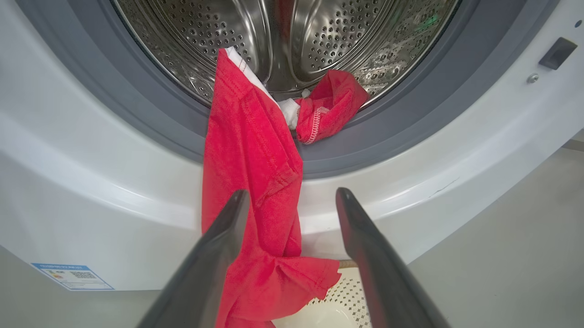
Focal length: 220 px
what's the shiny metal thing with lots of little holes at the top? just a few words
a washing machine drum
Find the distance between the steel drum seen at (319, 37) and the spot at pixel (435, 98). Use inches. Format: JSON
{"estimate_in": 14.6}
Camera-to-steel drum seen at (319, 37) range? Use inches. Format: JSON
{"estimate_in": 19.3}
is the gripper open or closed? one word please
open
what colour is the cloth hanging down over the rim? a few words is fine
bright red
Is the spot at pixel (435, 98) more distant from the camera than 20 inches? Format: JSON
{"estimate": false}
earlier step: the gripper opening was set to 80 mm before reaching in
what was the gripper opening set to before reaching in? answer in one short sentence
it was set to 80 mm.
